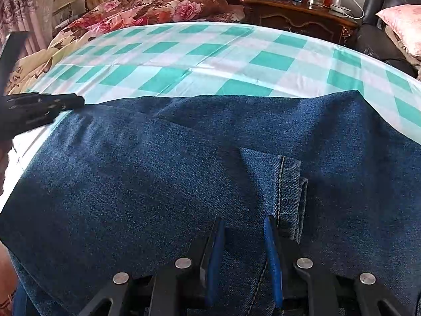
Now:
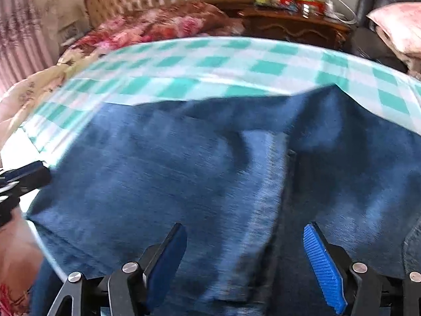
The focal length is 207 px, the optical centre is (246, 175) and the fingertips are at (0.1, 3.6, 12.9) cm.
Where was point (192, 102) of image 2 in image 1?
[181, 99]
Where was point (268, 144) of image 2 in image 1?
[275, 173]
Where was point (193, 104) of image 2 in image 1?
[181, 103]
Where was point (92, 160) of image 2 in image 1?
[59, 169]
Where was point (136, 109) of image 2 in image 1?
[113, 107]
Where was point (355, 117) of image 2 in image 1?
[379, 136]
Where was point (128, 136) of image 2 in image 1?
[101, 145]
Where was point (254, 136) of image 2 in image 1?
[258, 160]
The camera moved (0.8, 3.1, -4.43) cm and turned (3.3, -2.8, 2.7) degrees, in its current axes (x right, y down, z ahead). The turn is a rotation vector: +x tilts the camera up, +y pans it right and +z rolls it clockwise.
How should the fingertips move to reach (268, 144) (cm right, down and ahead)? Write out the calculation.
Match in image 1: (275, 173)
Lens distortion: small
Corrected for the turn = (275, 173) rotated by (-3.3, 2.8, -2.7) degrees = (286, 183)
Disparity in y = 183 - 144 = 39 px
Pixels from centre = 183 - 175 = 8 px
Depth = (focal length * move down - pixels from centre * move ahead) / disparity = (207 * 3.1 - 8 * (-4.43)) / 39 = (641.7 - (-35.44)) / 39 = 677.14 / 39 = 17.4 cm
Right of the camera = (x - centre x) * depth / focal length = (268 - 246) * 17.4 / 207 = 1.8 cm
Down from the camera = (y - centre y) * depth / focal length = (144 - 175) * 17.4 / 207 = -2.6 cm
Offset = (right, down, depth) - fingertips = (1.8, -2.6, 17.4) - (0.1, 3.6, 12.9) = (1.7, -6.2, 4.5) cm
Between the fingers? no
